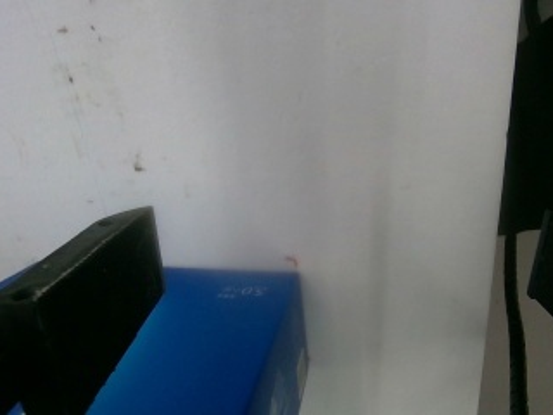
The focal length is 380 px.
- What's the z-distance of the blue box at (203,346) from the camera (centimetres)?
- 22.6 centimetres
- How far from the camera would you say the spot at pixel (168,139) is (centimetres)?
- 27.7 centimetres
- Tell me if the spot at pixel (405,26) is beyond 30 centimetres from the camera. (yes/no)
- no
- How far from the camera would you say the spot at pixel (403,154) is (centimetres)?
- 23.7 centimetres
- Say the depth of the spot at pixel (177,137). Answer in centimetres.
- 27.4 centimetres
- Tell me how far into the scene the spot at pixel (406,149) sits, measured from the camera. Answer in centimetres.
- 23.5 centimetres
